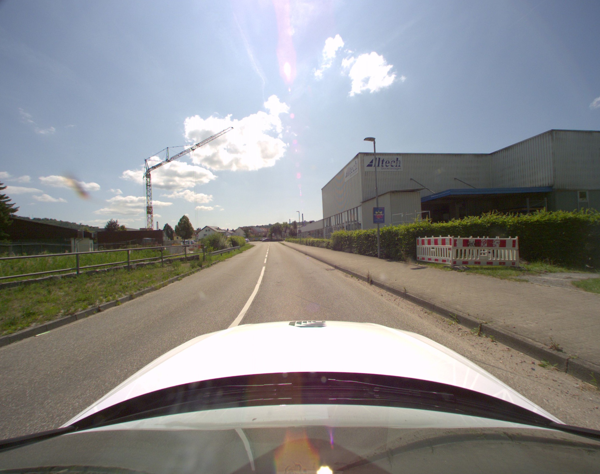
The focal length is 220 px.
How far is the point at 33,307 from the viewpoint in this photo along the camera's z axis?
4.99 metres

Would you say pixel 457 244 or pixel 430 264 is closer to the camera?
pixel 457 244

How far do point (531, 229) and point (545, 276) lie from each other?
4.59 metres

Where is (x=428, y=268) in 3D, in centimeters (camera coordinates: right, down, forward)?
(446, 117, 803)

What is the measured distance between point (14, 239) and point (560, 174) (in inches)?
2571

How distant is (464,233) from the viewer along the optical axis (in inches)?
377

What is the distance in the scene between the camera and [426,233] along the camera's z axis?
977 centimetres

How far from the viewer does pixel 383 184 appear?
22.1m

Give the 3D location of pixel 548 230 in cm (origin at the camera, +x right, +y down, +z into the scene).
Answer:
(1014, -22, 931)

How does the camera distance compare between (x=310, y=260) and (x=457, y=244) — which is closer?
(x=457, y=244)

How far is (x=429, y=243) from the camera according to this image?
9044mm

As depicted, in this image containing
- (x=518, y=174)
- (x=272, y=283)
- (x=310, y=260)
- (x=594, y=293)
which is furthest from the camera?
(x=518, y=174)

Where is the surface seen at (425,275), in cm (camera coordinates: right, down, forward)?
(375, 122, 694)

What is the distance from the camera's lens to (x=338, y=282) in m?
7.53

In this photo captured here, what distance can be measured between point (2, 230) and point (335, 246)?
4594 centimetres

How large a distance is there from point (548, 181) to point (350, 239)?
18.1 meters

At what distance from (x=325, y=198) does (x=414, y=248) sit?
26.5 metres

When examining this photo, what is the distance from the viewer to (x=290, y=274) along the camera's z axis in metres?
9.31

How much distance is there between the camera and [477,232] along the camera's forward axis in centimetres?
960

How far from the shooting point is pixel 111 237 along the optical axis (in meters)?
50.4

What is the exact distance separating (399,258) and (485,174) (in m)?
20.6

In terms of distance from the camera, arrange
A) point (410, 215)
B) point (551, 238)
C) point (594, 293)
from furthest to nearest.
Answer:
point (410, 215), point (551, 238), point (594, 293)

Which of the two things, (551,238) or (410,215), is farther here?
(410,215)
